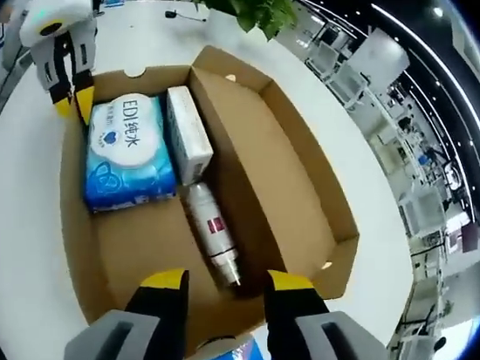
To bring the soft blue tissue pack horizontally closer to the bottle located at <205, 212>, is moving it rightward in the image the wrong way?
No.
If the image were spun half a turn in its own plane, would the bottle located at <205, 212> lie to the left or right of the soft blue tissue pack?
Left.
